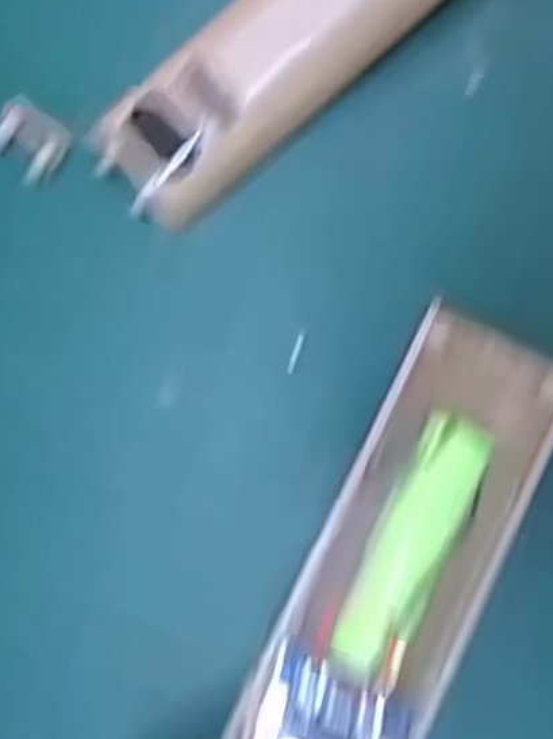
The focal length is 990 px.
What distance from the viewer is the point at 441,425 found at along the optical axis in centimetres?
19.9

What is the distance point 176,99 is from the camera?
229mm

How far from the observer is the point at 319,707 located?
0.648 feet

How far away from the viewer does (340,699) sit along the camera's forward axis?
0.649 feet

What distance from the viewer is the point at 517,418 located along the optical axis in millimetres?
206

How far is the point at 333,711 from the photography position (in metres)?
0.20

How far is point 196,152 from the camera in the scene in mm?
227

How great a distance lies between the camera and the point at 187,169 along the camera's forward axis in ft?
0.74

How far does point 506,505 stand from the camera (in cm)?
19.8
